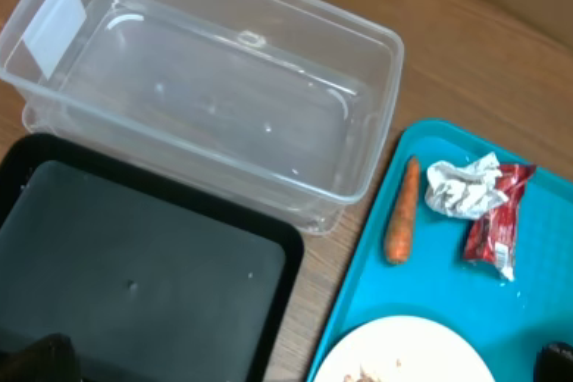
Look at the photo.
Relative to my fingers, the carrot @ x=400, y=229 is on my right.
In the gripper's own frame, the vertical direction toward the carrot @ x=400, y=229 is down.
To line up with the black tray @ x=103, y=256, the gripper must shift left.
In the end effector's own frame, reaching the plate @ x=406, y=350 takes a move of 3.6 in right, 10.3 in down and 10.7 in forward.
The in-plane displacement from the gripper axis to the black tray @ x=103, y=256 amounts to 7.2 in left and 6.5 in down.
